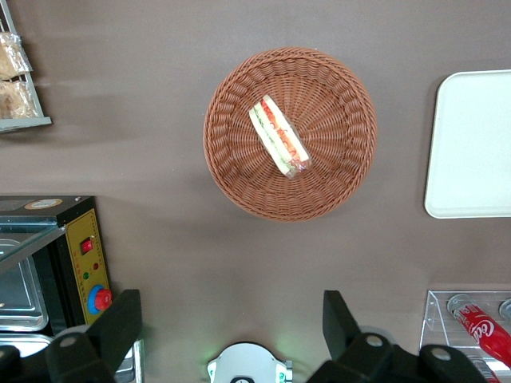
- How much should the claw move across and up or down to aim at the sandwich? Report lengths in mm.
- 48mm right; 91mm up.
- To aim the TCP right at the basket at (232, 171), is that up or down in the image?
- Up.
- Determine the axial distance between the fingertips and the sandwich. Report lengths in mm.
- 343mm.
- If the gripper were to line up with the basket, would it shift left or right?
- Left.
